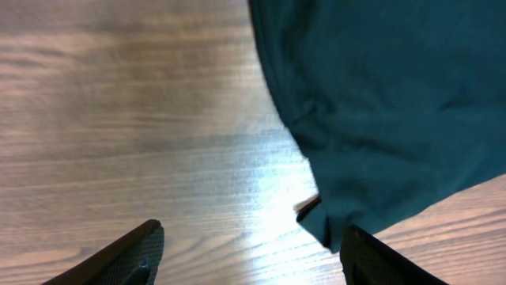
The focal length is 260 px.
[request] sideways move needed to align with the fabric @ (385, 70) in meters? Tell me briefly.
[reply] Roughly 0.080 metres to the right.
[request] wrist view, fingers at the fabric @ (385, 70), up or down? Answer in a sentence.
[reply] It has to go up to point at the fabric @ (385, 70).
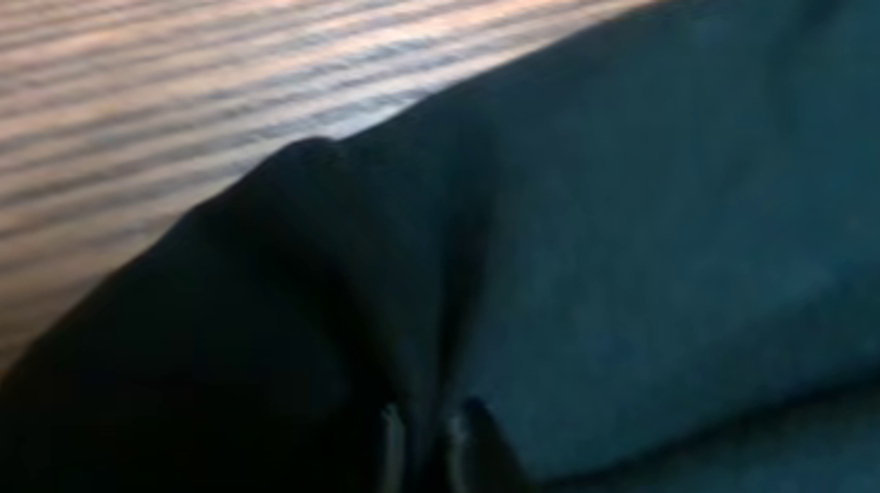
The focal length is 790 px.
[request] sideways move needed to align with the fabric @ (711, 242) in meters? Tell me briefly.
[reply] Roughly 0.042 metres to the right.
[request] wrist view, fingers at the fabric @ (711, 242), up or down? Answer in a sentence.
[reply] It has to go up to point at the fabric @ (711, 242).
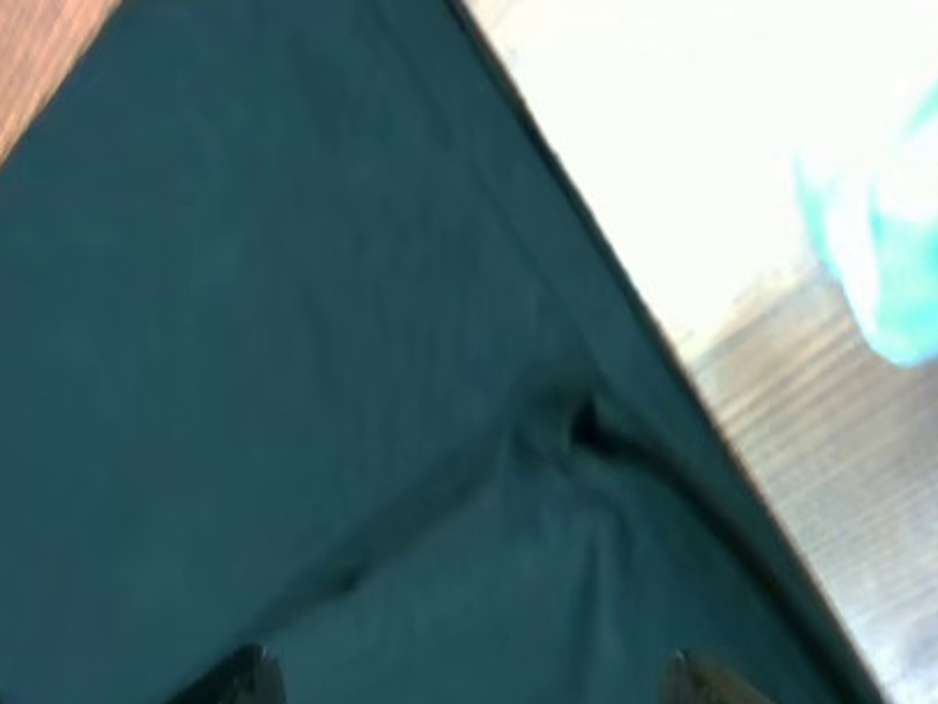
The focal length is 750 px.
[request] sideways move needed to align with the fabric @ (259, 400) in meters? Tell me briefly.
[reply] Roughly 0.074 metres to the left.
